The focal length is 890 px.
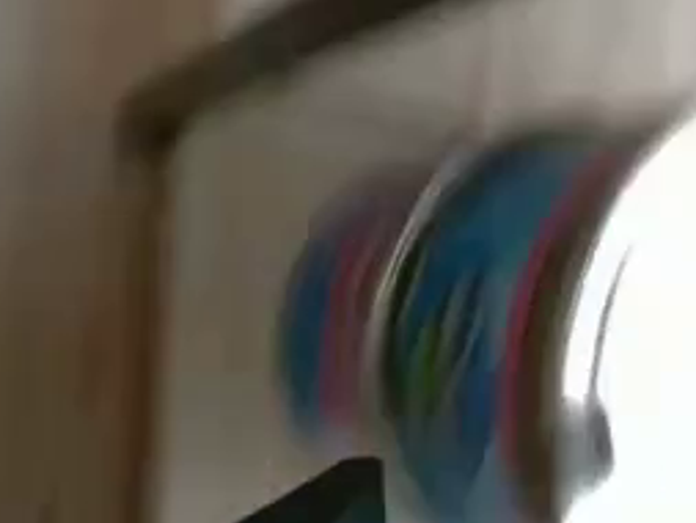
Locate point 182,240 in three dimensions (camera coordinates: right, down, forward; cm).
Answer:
(-3.5, -0.4, 21.1)

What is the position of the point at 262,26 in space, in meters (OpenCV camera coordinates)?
(-0.011, -0.033, 0.134)

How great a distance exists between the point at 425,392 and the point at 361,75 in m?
0.118

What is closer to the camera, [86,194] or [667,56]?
[86,194]

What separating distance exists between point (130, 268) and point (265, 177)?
0.120 ft

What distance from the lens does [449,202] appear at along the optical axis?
141mm

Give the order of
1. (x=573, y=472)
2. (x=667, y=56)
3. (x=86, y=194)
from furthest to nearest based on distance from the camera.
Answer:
(x=667, y=56)
(x=86, y=194)
(x=573, y=472)

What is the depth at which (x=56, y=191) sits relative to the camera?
200 millimetres

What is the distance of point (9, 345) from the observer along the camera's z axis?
197mm

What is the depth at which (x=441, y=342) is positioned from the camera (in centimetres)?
12.8

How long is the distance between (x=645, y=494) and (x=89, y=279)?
0.133 m

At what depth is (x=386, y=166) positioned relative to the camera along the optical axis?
0.233 meters

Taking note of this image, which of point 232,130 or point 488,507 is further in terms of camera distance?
point 232,130

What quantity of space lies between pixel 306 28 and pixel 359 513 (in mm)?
62

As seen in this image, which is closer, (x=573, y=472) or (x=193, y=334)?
(x=573, y=472)

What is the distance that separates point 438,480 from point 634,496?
0.105 ft

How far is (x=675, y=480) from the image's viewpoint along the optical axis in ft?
0.362

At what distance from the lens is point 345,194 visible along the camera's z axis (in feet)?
0.747

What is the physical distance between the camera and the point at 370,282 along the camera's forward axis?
0.149 meters

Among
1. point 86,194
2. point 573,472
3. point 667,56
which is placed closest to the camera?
point 573,472

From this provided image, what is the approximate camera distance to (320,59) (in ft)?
0.383

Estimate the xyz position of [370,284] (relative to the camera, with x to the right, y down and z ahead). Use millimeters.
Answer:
(4, 4, 149)
